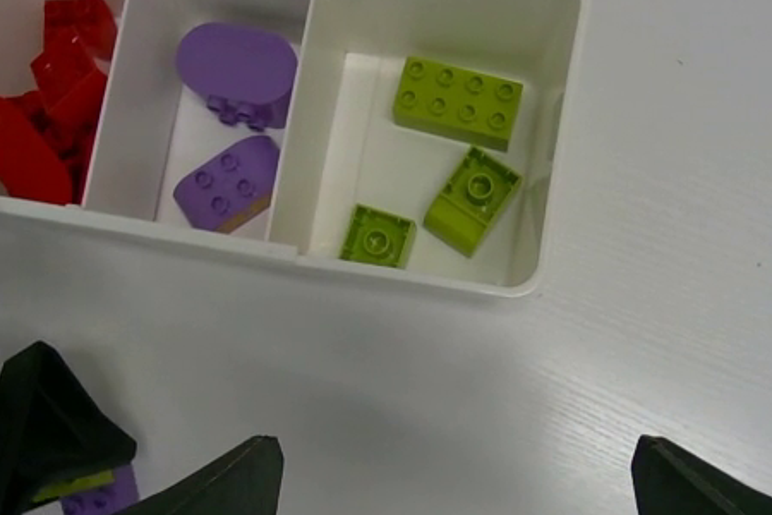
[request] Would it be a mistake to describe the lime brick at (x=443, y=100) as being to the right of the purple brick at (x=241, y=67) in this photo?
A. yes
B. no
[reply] B.
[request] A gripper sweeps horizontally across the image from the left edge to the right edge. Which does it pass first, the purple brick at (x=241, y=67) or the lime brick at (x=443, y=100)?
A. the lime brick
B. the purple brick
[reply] B.
